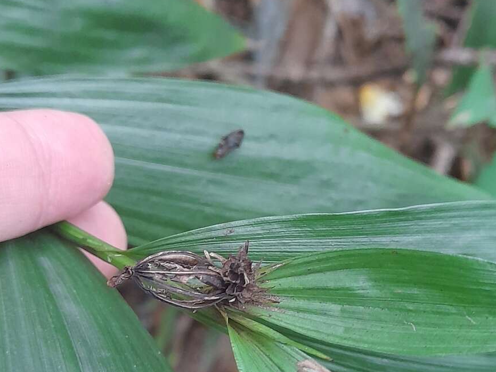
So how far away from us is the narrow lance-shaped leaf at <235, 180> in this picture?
162 mm
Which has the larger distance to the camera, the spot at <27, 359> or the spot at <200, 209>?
the spot at <200, 209>
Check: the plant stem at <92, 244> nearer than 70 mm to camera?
nope
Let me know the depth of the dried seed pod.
135 mm
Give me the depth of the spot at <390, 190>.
165 mm
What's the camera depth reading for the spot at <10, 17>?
174 mm
